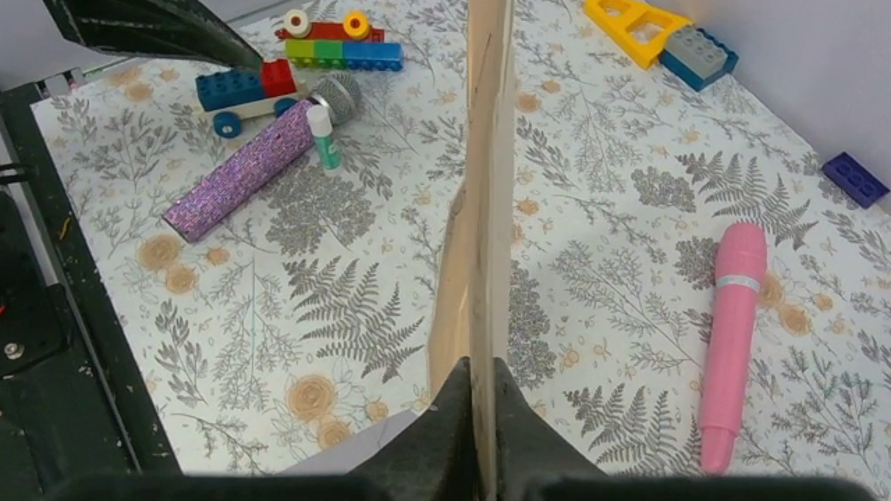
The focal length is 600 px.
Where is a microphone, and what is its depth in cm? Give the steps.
Location: (284, 141)
Edges: (178, 232), (356, 81)
Size in the image = √((356 - 178)² + (232 - 81)²) = 233 px
Actual size ≈ 23.2 cm
Distance from the camera = focal length × actual size / size in the image = 600 × 23.2 / 233 = 59.7 cm
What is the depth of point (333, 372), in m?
0.52
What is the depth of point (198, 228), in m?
0.56
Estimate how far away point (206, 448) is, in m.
0.48
